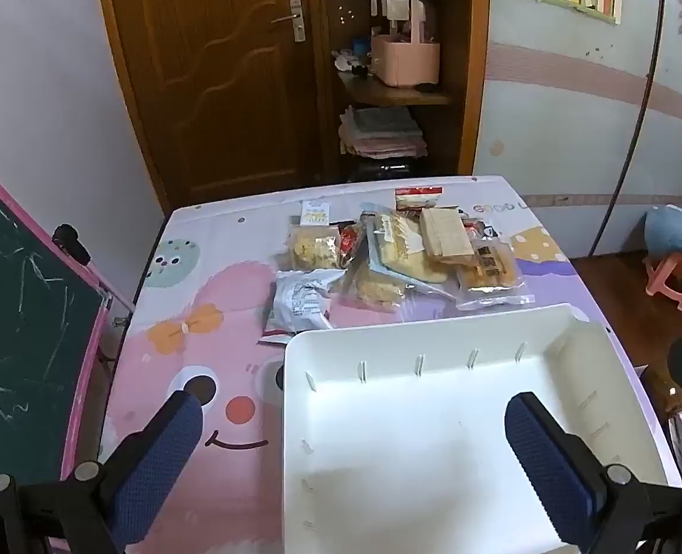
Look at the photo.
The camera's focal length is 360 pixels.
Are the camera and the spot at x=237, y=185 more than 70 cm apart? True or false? True
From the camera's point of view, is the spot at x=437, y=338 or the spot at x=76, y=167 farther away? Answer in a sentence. The spot at x=76, y=167 is farther.
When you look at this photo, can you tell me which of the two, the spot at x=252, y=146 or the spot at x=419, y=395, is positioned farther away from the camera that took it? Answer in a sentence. The spot at x=252, y=146 lies farther out.
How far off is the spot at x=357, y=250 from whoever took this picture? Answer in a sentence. It's roughly 45.6 cm from the lens.
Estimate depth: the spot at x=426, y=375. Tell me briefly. Maybe 36.8 cm.
